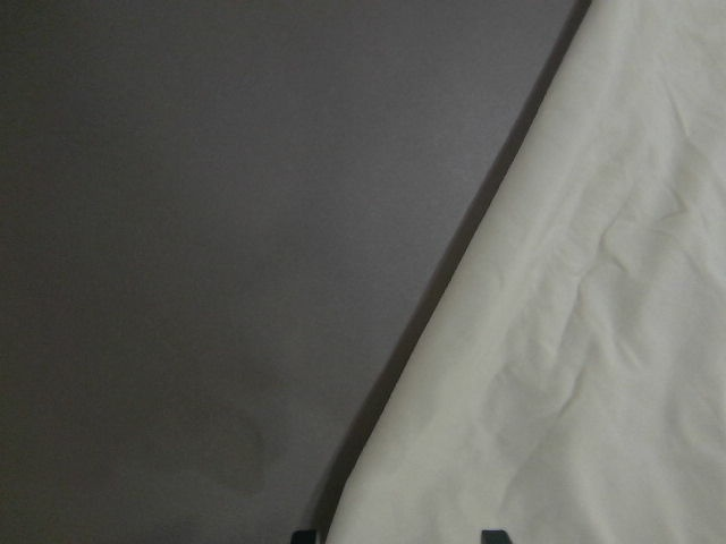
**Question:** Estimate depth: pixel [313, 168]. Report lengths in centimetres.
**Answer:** Somewhere near 19.2 centimeters.

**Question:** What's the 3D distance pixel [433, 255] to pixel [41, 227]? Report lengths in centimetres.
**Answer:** Roughly 13.6 centimeters.

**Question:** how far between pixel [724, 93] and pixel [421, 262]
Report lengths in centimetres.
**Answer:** Close to 21.9 centimeters.

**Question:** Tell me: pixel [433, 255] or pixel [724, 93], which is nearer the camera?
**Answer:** Pixel [433, 255] is nearer the lens.

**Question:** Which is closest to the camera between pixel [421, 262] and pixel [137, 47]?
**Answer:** Pixel [137, 47] is closer to the camera.

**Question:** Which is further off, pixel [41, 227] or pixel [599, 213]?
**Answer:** It would be pixel [599, 213].

